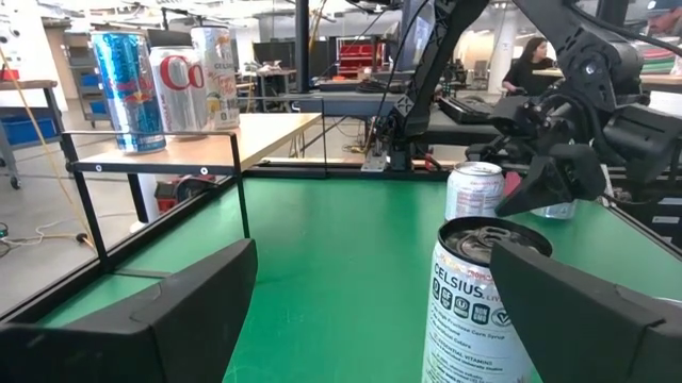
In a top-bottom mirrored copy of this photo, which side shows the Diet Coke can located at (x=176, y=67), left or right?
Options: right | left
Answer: left
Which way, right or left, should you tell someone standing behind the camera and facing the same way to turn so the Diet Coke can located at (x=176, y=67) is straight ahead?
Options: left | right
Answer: left
